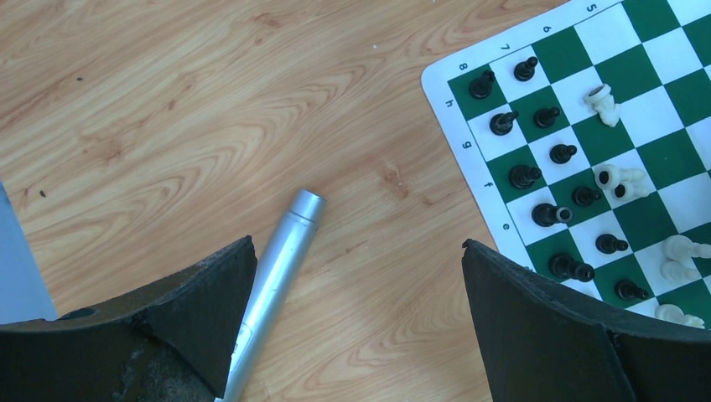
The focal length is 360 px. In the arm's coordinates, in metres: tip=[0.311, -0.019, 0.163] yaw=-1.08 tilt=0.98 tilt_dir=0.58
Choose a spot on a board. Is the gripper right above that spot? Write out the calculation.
Board: at (630, 43)
Going straight down, the gripper lands at: (382, 240)
Error right in the image: about 0.199 m
Error up in the image: about 0.160 m
Image right, in the arm's axes = (cos(yaw), sin(yaw)) = (cos(-1.08), sin(-1.08)) = (0.471, -0.882)
Image up, in the arm's axes = (-sin(yaw), cos(yaw)) = (0.882, 0.471)
Move = error right * image right + error up * image up = 0.199 * (0.471, -0.882) + 0.160 * (0.882, 0.471) = (0.235, -0.100) m
Goal = tip + move = (0.311, -0.019) + (0.235, -0.100) = (0.546, -0.119) m
Length of the move = sqrt(0.235^2 + (-0.100)^2) = 0.255 m
Lined up (within 0.02 m)? 0.255 >= 0.02, so no
